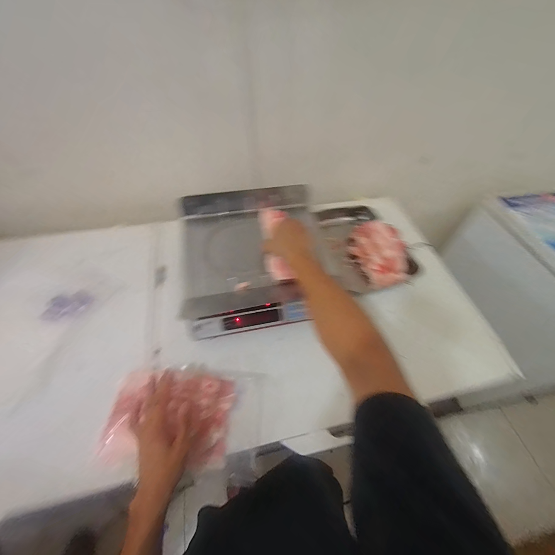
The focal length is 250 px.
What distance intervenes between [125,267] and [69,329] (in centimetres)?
18.5

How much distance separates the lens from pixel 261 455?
478 millimetres

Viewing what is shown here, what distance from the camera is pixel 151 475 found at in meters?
0.382

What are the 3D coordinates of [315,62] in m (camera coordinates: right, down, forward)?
(0.095, -0.536, 0.633)

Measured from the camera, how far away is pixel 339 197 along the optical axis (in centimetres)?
90.5

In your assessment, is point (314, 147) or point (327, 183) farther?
point (327, 183)

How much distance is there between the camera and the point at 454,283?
2.232 ft

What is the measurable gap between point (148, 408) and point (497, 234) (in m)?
1.249

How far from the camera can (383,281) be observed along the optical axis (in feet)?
2.276

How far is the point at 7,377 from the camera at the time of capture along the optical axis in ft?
1.697

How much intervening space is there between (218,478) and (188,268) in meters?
0.421

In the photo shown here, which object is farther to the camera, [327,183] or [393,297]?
[327,183]

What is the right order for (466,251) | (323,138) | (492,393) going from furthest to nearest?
(492,393), (466,251), (323,138)

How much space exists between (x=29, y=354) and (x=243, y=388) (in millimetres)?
463

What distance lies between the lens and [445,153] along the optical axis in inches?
34.25

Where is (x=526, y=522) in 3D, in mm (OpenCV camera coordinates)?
(1166, 1146, 1194)

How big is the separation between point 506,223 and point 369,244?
63.5cm

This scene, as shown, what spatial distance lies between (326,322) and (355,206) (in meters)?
0.572

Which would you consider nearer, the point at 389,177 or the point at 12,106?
the point at 12,106

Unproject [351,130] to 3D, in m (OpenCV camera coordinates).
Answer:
(0.226, -0.448, 0.778)

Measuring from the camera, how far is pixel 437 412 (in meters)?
1.370

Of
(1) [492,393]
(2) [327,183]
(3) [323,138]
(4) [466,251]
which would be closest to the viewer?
(3) [323,138]

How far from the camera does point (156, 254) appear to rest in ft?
2.321
